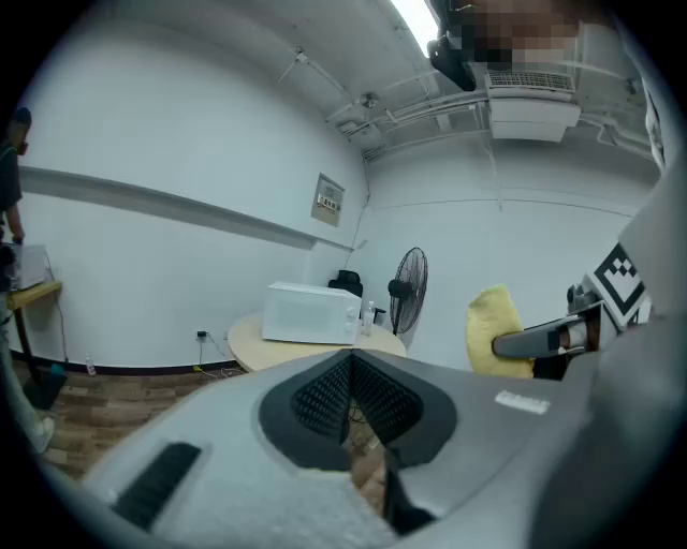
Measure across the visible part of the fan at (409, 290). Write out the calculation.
Actual size ≈ 36.1 cm
Edges: (387, 288), (425, 293)
Size in pixels = √((425 - 387)² + (293 - 288)²) = 38 px
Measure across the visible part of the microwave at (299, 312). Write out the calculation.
Actual size ≈ 44.9 cm
Edges: (264, 309), (357, 318)
Size in pixels = √((357 - 264)² + (318 - 309)²) = 93 px
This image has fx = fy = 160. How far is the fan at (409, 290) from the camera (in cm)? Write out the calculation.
Distance from the camera = focal length · actual size / size in pixels = 160 · 36.1 / 38 = 152.0 cm
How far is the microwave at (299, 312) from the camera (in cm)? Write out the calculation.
Distance from the camera = focal length · actual size / size in pixels = 160 · 44.9 / 93 = 77.2 cm
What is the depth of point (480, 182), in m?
1.380
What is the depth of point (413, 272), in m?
1.430
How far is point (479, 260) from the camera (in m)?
1.392
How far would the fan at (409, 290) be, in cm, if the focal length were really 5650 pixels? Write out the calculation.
Distance from the camera = focal length · actual size / size in pixels = 5650 · 36.1 / 38 = 5367.5 cm
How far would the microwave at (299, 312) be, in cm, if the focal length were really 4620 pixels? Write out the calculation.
Distance from the camera = focal length · actual size / size in pixels = 4620 · 44.9 / 93 = 2230.5 cm
